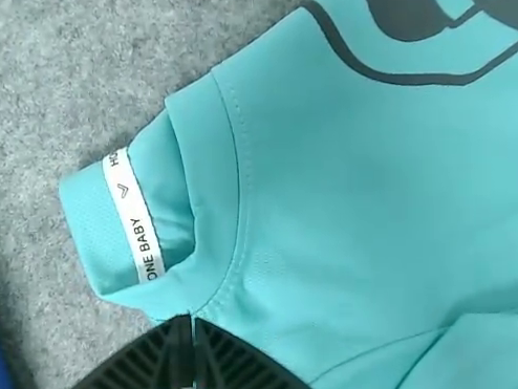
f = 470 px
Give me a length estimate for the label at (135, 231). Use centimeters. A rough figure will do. Estimated 5 centimeters.
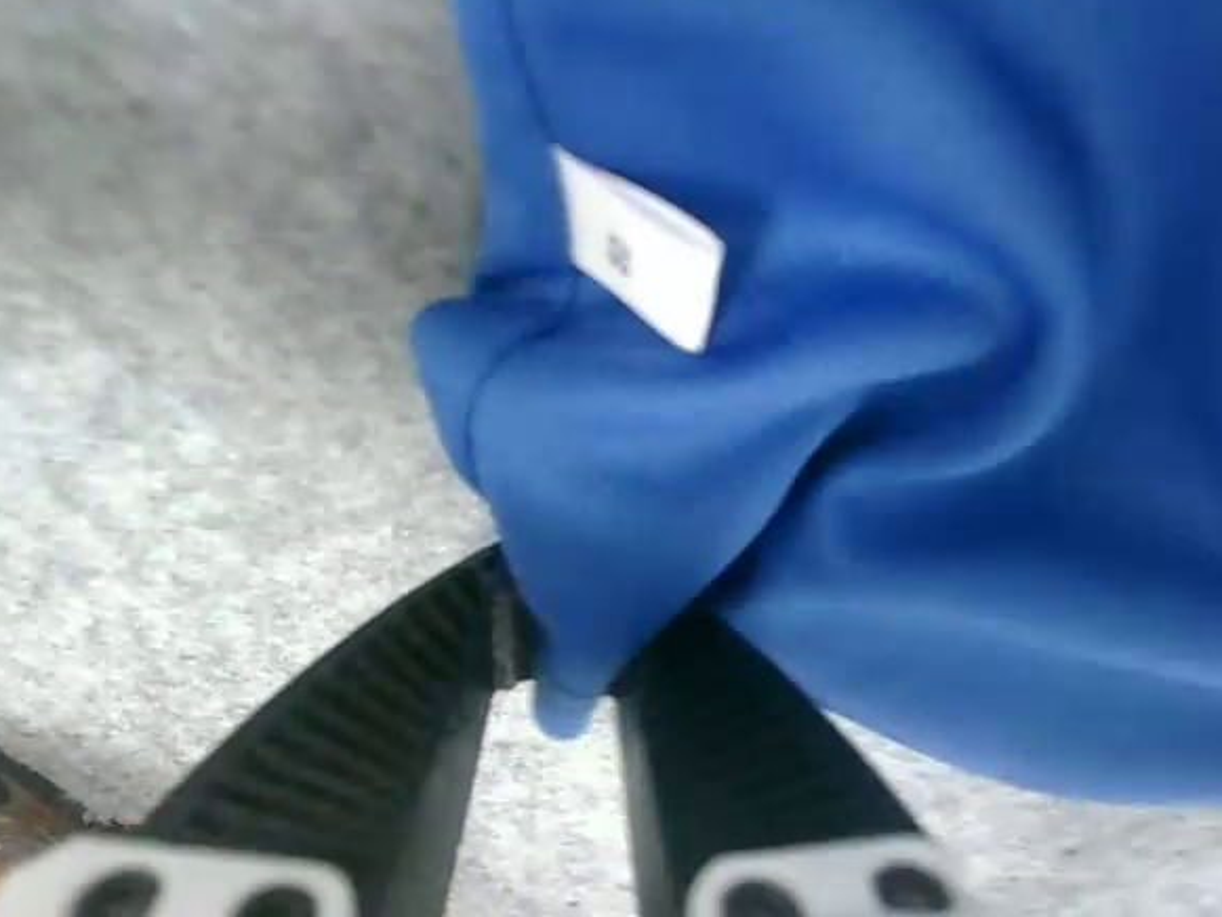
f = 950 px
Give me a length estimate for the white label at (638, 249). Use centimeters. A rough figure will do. Estimated 2 centimeters.
